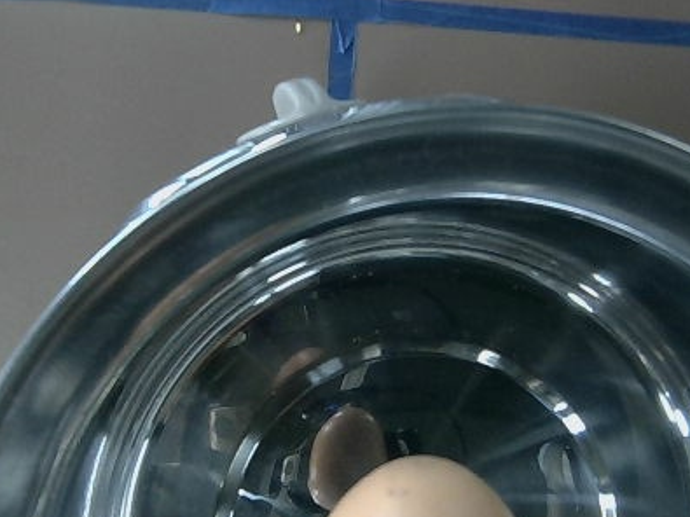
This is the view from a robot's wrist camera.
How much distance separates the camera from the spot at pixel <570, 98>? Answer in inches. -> 12.7 in
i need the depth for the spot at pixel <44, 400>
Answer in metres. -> 0.173 m
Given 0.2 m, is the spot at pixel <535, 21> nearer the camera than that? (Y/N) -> N
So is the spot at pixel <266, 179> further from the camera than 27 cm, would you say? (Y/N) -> N
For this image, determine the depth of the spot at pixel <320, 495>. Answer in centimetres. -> 24.7 cm
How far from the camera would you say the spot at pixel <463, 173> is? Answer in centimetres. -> 19.1 cm
